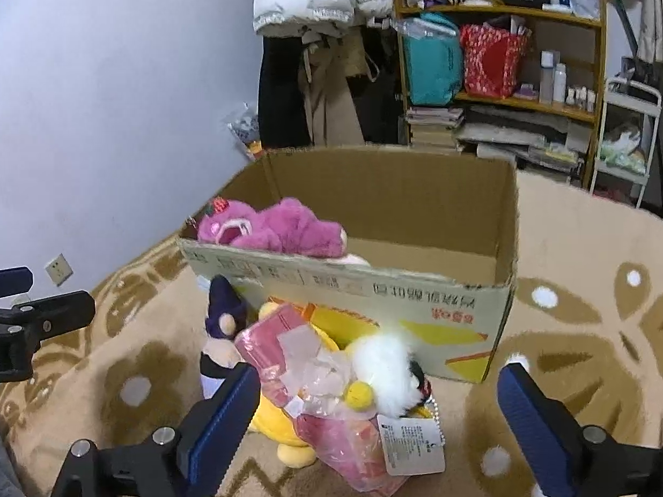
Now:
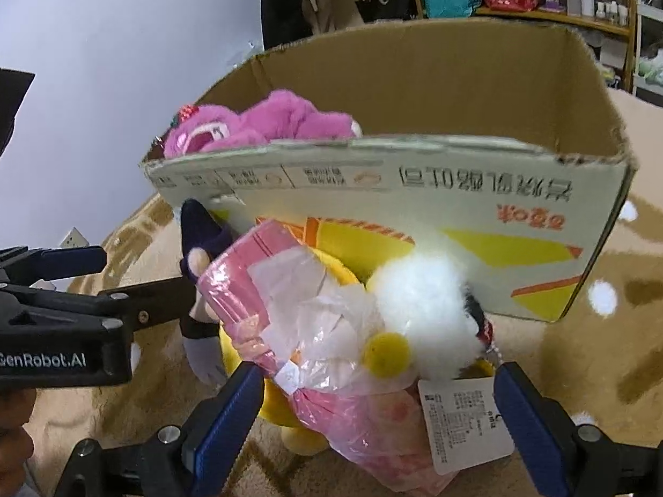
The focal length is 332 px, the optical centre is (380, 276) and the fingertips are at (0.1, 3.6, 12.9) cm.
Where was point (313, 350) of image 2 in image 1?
[313, 389]
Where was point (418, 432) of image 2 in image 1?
[377, 449]
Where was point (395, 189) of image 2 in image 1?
[370, 295]
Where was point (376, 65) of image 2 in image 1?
[362, 178]
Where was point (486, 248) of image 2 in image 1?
[426, 332]
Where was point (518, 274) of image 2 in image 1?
[448, 350]
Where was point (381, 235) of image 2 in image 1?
[357, 319]
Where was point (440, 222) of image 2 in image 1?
[396, 315]
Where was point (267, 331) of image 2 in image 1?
[284, 375]
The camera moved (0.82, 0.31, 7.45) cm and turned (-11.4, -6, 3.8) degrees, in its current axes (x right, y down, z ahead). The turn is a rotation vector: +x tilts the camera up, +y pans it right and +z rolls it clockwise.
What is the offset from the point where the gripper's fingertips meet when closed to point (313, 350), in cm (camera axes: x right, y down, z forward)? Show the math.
Same point in image 1: (313, 389)
Lens distortion: small
With the camera's turn undone = (313, 389) rotated by (11.4, 6, -3.8) degrees = (356, 321)
Parallax in x = 356 - 313 = 43 px
Pixels from centre = 356 - 380 = -24 px
Depth = (focal length * move right - pixels from centre * move ahead) / parallax = (332 * 0.82 - (-24) * 7.45) / 43 = (272.24 - (-178.8)) / 43 = 451.04 / 43 = 10.5 cm
Right of the camera = (x - centre x) * depth / focal length = (313 - 380) * 10.5 / 332 = -2.1 cm
Down from the camera = (y - centre y) * depth / focal length = (350 - 276) * 10.5 / 332 = 2.3 cm
From the fingertips = (right, down, depth) - fingertips = (-2.1, 2.3, 10.5) - (0.1, 3.6, 12.9) = (-2.2, -1.3, -2.4) cm
Between the fingers? maybe
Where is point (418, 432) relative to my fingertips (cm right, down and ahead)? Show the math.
Same point in image 1: (377, 449)
Lens distortion: too large to triangulate
Depth by eye ~ 11.9 cm
Right of the camera ~ 1.5 cm
Down from the camera ~ 6.1 cm
From the fingertips = (right, down, depth) - fingertips = (1.5, 6.1, 11.9) - (0.1, 3.6, 12.9) = (1.4, 2.5, -1.0) cm
Between the fingers? no
